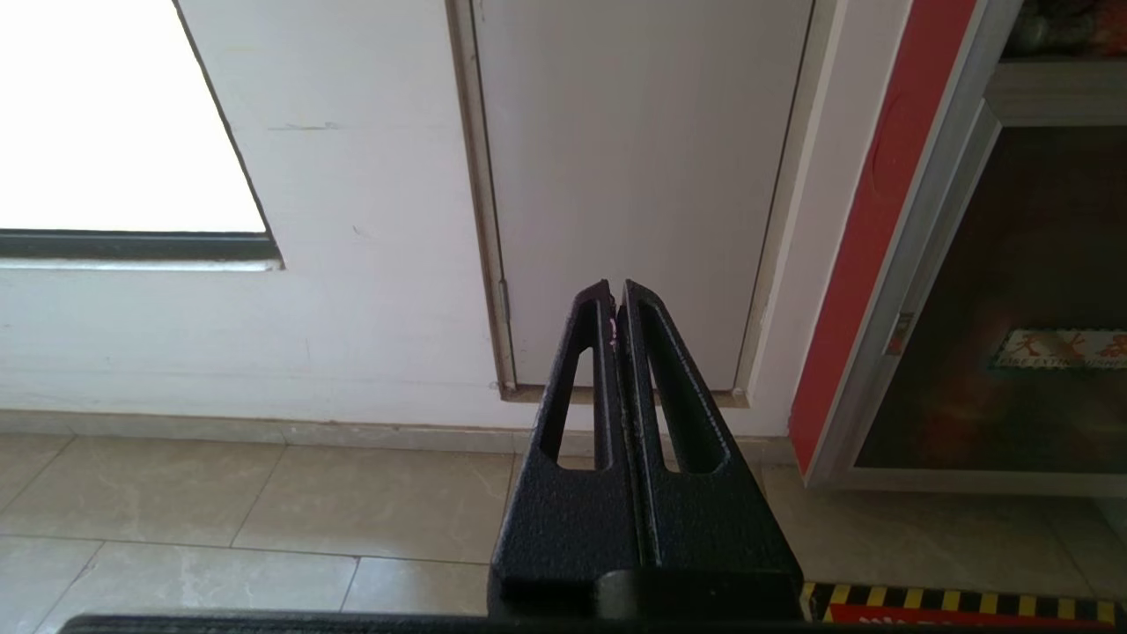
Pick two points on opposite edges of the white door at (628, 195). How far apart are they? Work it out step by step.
Physical size ~ 50.2 cm
Opposite edges: (494, 195), (773, 195)
Apparent size = 773 - 494 = 279 px
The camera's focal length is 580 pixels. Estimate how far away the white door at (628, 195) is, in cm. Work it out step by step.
Depth = focal length * physical size / apparent size = 580 * 50.2 / 279 = 104.4 cm
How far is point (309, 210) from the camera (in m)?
1.081
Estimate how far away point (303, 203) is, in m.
1.073
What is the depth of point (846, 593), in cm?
115.7
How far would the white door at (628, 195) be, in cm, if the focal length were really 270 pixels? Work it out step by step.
Depth = focal length * physical size / apparent size = 270 * 50.2 / 279 = 48.6 cm
